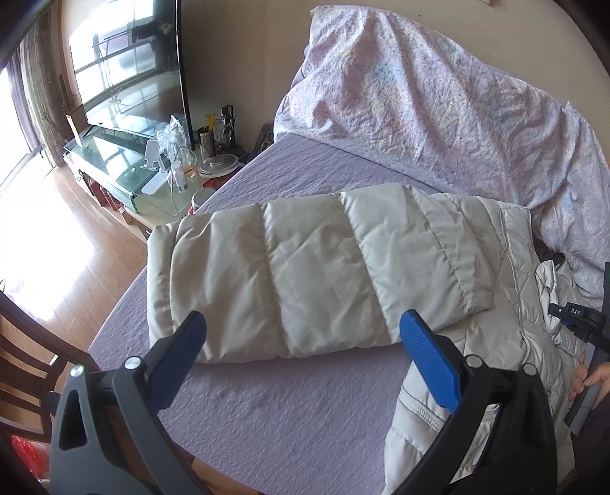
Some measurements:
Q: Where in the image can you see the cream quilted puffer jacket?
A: (305, 267)
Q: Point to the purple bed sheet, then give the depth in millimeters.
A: (286, 411), 161 mm
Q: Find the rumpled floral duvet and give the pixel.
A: (439, 95)
